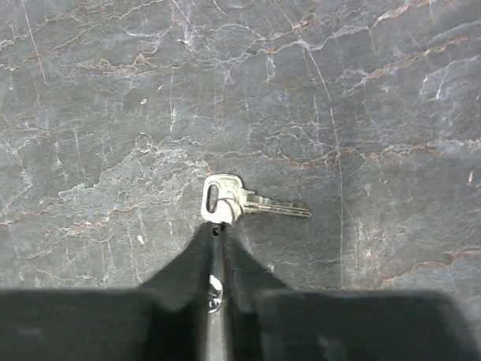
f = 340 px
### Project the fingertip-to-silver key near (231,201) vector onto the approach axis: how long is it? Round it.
Looks like 2cm.

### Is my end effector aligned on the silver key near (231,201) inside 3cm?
yes

